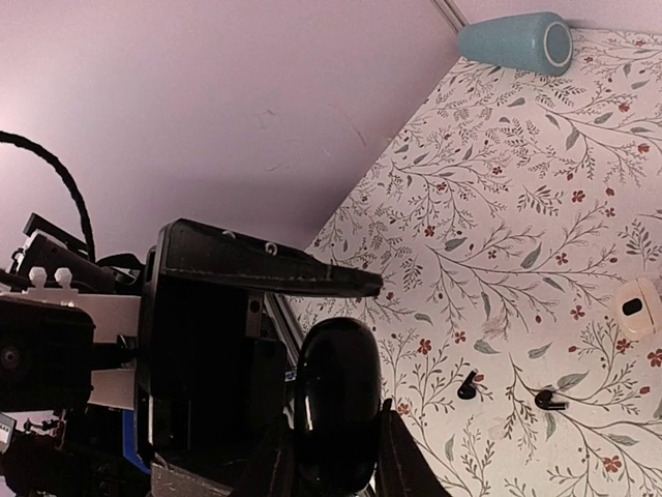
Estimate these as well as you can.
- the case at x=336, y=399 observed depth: 7.7 cm.
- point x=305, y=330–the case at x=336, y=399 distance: 49.5 cm.
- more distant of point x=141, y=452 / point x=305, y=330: Point x=305, y=330.
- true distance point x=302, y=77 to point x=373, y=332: 47.3 cm.
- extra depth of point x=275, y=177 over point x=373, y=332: 22.2 cm.
